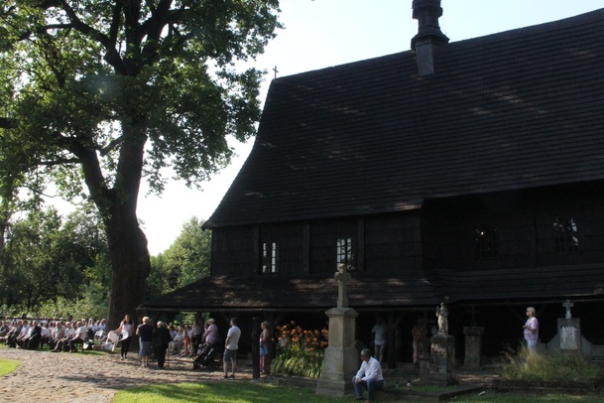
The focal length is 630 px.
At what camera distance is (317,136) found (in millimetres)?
23182

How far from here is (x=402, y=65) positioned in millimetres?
23181

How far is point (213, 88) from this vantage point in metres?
22.3

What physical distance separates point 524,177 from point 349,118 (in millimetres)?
7433

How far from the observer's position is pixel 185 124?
72.2 feet

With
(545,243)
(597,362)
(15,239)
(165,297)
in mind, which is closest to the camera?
(597,362)

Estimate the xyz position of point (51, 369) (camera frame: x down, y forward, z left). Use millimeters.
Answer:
(4342, 16514, 6482)

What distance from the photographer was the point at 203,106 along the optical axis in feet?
71.1

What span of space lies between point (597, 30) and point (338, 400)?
14.6m

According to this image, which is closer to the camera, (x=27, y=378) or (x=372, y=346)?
(x=27, y=378)

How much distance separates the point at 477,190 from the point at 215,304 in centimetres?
894

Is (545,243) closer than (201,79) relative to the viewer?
Yes

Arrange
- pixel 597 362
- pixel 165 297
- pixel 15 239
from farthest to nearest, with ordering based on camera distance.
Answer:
pixel 15 239 > pixel 165 297 > pixel 597 362

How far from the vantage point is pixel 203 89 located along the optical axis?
855 inches

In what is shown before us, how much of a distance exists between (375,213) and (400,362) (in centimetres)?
454

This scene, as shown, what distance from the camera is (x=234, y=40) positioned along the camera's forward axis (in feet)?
74.7

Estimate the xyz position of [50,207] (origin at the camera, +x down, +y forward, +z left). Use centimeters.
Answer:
(26, 2566, 1017)

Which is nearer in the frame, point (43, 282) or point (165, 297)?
point (165, 297)

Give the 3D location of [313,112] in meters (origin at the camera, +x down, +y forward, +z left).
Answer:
(-3.41, 24.07, -0.46)

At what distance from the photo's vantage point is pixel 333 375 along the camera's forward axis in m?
13.1

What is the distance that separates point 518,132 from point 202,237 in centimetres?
4139

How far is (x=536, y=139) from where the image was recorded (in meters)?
18.4

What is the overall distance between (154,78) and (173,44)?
186 centimetres
